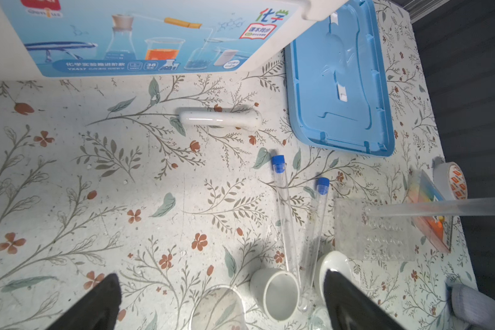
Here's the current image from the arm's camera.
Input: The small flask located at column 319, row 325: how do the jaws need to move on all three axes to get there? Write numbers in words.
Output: right by twelve centimetres, down by twenty centimetres and forward by nine centimetres
